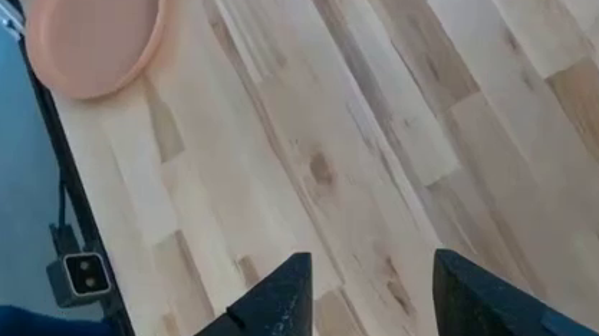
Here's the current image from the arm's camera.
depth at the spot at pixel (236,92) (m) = 0.47
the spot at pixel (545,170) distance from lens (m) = 0.36
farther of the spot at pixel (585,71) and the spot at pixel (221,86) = spot at pixel (221,86)
